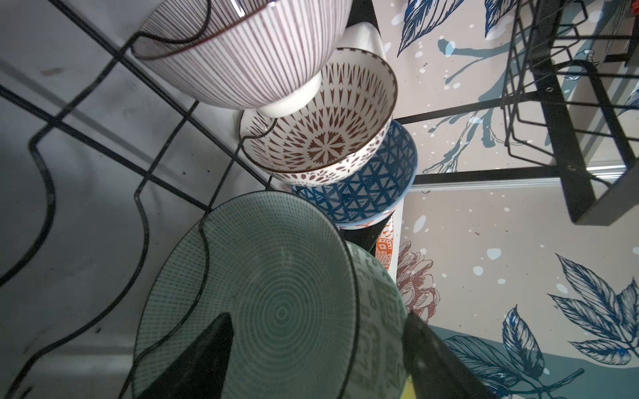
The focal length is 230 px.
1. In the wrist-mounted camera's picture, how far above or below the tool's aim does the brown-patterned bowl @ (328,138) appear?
Shift 4.0 cm up to line up.
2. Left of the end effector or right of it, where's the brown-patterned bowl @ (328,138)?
Right.
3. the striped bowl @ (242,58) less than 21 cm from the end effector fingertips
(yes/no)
Yes
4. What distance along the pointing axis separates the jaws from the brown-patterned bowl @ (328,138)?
The brown-patterned bowl @ (328,138): 14.0 cm.
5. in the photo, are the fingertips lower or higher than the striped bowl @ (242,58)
The fingertips are lower in the photo.
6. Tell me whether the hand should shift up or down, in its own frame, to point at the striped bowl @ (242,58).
It's up.
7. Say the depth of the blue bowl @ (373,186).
I'd estimate 19.5 cm.
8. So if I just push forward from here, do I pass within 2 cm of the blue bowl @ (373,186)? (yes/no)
No
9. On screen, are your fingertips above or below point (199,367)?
The fingertips appear above point (199,367) in the image.
